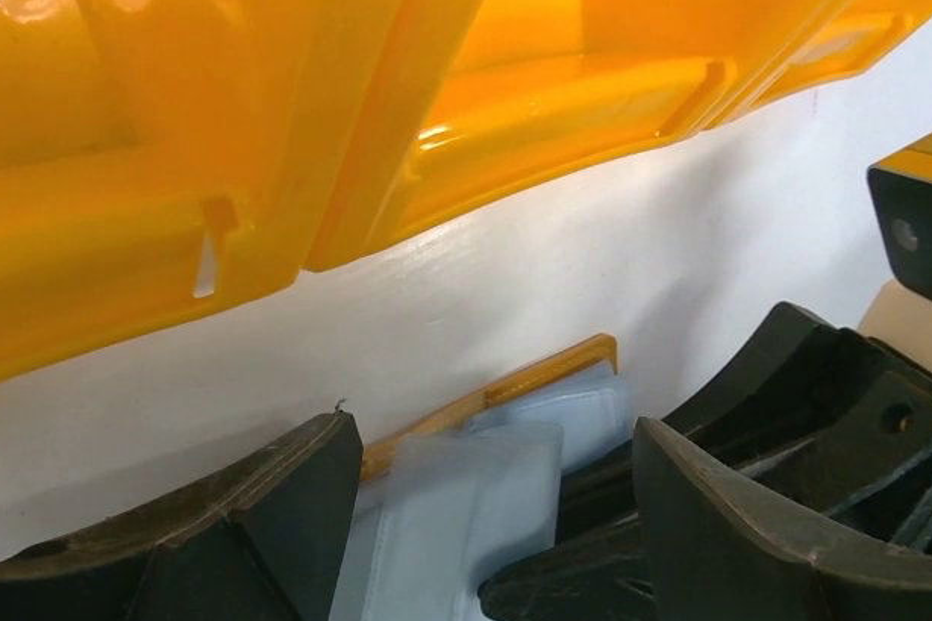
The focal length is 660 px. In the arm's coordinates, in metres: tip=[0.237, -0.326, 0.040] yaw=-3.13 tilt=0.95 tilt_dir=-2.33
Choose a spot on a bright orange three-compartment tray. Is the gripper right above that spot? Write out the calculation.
Bright orange three-compartment tray: at (319, 118)
Where the gripper would land: (411, 393)
Error right in the picture ≈ -0.056 m
Error up in the picture ≈ 0.062 m
Picture right, in the arm's axes = (cos(yaw), sin(yaw)) = (cos(-3.13), sin(-3.13)) = (-1.000, -0.012)
Picture up, in the arm's axes = (-sin(yaw), cos(yaw)) = (0.012, -1.000)
Move = error right × picture right + error up × picture up = -0.056 × (-1.000, -0.012) + 0.062 × (0.012, -1.000) = (0.057, -0.061) m
Goal = tip + move = (0.237, -0.326) + (0.057, -0.061) = (0.294, -0.387) m
Distance to move = √(0.057² + (-0.061)²) = 0.083 m
Lined up (within 0.02 m)? 0.083 ≥ 0.02, so no
